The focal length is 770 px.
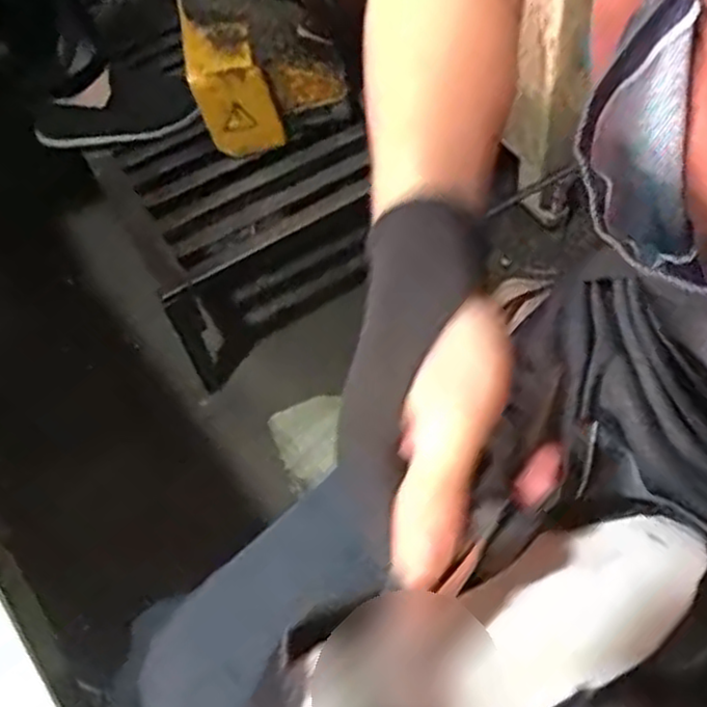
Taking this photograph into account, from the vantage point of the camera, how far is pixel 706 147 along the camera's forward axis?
28.6cm

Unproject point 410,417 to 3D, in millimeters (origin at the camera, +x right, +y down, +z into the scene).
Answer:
(20, 22, 264)

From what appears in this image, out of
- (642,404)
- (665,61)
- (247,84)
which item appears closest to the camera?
(665,61)

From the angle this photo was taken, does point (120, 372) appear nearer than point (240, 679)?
No

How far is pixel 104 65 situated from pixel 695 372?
3.498ft

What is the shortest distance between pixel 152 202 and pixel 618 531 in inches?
39.32

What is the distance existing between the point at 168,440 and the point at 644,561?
105.0 centimetres

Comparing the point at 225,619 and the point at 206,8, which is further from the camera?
the point at 206,8

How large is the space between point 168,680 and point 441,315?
9.35 inches

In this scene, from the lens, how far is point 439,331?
27.0 cm

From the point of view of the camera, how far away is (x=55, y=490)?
122.0 centimetres

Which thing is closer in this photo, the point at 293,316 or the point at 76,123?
the point at 76,123

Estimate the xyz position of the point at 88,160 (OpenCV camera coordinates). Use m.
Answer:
(-0.410, -0.299, 1.252)

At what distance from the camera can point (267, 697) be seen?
1.237ft

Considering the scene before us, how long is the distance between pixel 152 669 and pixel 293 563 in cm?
8.5

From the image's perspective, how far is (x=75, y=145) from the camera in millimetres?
1247

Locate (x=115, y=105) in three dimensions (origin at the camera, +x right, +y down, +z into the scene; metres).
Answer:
(-0.368, -0.384, 1.254)

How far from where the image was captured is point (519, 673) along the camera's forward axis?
0.924 ft

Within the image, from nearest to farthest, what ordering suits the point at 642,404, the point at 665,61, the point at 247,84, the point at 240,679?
the point at 665,61
the point at 240,679
the point at 642,404
the point at 247,84

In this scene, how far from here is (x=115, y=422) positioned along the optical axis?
49.89 inches

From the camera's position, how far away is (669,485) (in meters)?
0.426

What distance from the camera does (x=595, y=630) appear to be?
30.3cm

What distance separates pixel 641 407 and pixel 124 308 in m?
0.960
